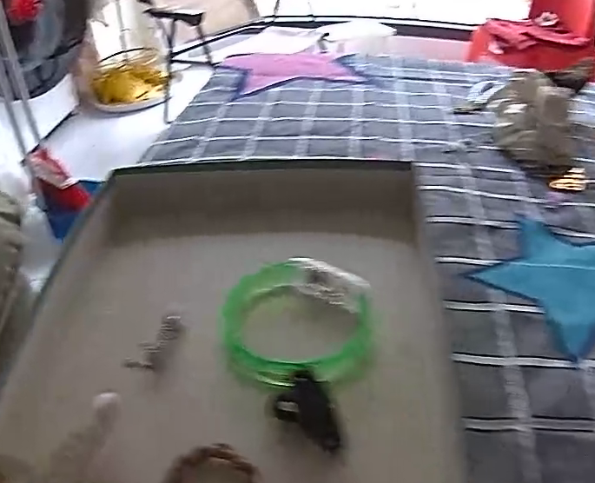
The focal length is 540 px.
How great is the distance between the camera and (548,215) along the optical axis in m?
0.356

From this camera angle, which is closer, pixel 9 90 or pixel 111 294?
pixel 111 294

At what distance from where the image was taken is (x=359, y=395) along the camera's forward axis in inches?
9.54

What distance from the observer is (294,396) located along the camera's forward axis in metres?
0.219

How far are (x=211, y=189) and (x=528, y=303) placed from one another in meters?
0.215

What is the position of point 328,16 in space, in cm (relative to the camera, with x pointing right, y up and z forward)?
(11.1, 94.2, 210.4)

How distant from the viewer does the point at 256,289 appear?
0.964ft

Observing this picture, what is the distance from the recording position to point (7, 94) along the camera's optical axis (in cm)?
111.9

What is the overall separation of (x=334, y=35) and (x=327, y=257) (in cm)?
164.0

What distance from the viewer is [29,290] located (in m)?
0.570

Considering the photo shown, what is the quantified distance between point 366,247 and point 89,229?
0.175 meters

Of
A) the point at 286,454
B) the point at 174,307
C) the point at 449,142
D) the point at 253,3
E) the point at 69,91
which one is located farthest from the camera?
the point at 69,91

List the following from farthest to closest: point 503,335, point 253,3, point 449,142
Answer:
point 253,3
point 449,142
point 503,335

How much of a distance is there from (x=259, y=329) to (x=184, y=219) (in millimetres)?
116

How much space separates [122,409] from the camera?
0.790 ft

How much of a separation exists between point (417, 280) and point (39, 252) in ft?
4.050

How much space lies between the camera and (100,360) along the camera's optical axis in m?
0.266

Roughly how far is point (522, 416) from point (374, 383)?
0.241 ft

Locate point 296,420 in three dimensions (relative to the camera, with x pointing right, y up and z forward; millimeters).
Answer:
(-1, -79, 229)

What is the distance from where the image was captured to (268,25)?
6.014 feet

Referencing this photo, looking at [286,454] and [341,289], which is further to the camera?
[341,289]

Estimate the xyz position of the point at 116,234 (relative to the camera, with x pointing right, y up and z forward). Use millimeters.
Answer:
(-121, 7, 347)

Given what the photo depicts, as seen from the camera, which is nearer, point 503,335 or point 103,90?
point 503,335
